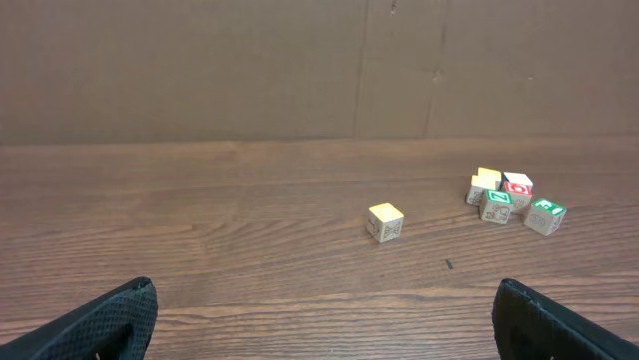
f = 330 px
(1) How much does the wrist need to advance for the fingertips to be even with the block at (384,215) (inches)?
Solution: 9.4in
(2) With respect to the gripper, is the block at (384,215) located on the left or on the right?
Solution: Right
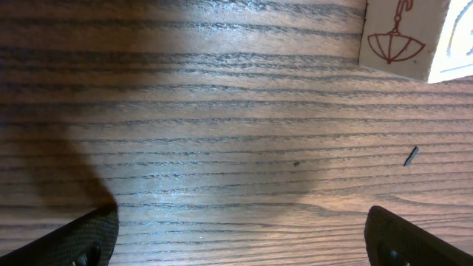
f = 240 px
(3) How much does the wrist need to advance for the fingertips to be even with the block at (416,47) (inches)?
Solution: 0.3in
(4) With respect to the gripper, is the red umbrella drawing at (396,47) located on the left or on the right?
Solution: Right
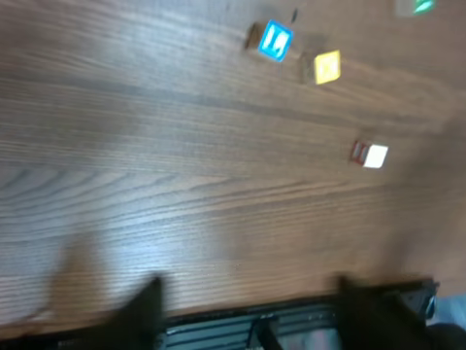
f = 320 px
(5) How much does the wrist need to advance for the fingertips to be even with the blue block at (278,35) (inches)?
Solution: 10.8in
(6) With respect to the gripper, is the blue block at (278,35) located on the left or on the right?
Solution: Right
